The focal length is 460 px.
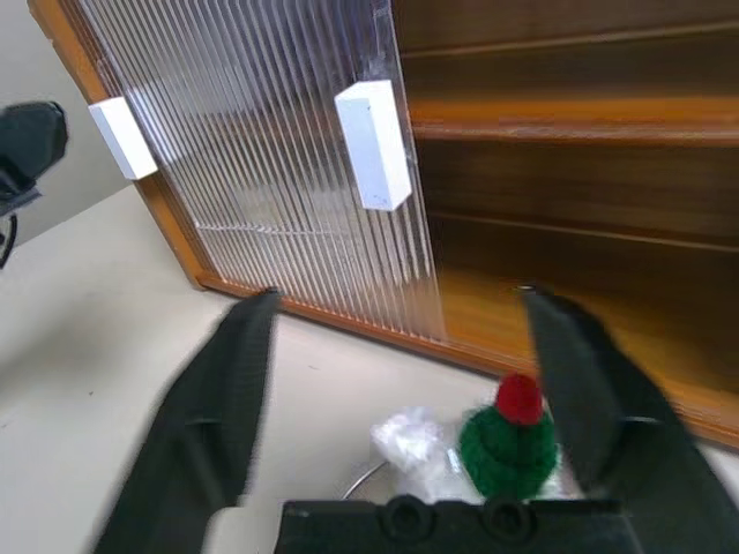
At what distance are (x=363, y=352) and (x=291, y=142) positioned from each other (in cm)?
16.6

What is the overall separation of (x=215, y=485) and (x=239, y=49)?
225 mm

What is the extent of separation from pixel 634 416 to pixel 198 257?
0.41 m

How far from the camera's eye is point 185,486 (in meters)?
0.07

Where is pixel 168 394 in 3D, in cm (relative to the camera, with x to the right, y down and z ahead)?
(-3.2, 2.0, 7.5)

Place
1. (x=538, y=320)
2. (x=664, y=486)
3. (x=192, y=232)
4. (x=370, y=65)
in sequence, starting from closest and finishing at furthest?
(x=664, y=486), (x=538, y=320), (x=370, y=65), (x=192, y=232)

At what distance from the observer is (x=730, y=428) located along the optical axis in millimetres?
238

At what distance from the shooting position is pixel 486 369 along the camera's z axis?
30.0 cm

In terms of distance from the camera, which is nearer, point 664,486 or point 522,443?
point 664,486

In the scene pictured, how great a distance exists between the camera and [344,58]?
21.1 cm

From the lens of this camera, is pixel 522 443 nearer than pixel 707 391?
Yes

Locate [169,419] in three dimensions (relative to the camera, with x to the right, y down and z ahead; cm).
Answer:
(-3.0, 2.2, 7.0)

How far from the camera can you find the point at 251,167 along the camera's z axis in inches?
11.51

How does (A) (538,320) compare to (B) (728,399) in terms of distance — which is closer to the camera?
(A) (538,320)

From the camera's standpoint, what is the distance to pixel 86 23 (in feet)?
0.94

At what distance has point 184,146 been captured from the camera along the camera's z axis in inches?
12.47

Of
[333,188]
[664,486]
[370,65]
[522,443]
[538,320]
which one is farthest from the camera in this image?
[333,188]

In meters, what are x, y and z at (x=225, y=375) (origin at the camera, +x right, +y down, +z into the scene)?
(-0.024, 0.017, 0.078)

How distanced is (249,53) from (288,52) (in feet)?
0.08

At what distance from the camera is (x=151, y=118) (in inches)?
12.44

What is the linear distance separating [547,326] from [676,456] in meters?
0.04

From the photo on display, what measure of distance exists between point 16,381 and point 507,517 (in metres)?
0.48

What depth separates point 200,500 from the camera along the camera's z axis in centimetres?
7.1
